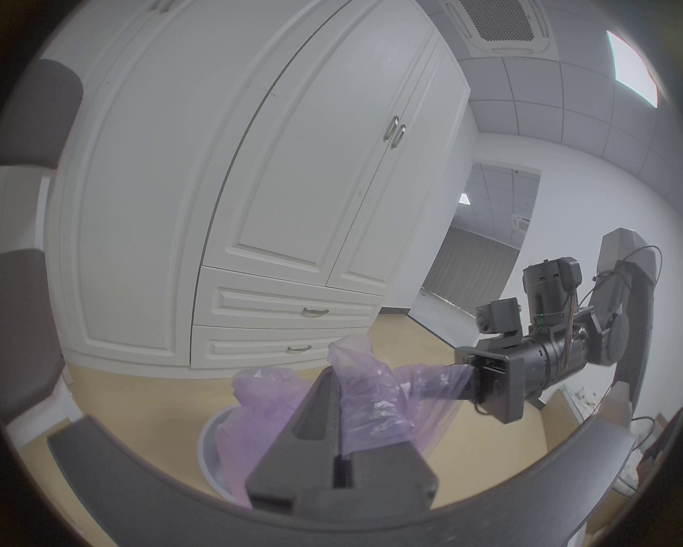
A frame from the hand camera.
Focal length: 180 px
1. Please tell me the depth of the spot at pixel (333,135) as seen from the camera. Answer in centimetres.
43.4 cm
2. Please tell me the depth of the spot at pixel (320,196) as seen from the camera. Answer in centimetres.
49.9 cm
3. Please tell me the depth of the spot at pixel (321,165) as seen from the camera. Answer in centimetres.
45.8 cm
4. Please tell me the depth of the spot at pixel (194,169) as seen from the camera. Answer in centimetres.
29.4 cm
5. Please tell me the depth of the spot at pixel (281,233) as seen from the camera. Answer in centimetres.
47.9 cm
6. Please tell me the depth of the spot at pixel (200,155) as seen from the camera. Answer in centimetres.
28.7 cm
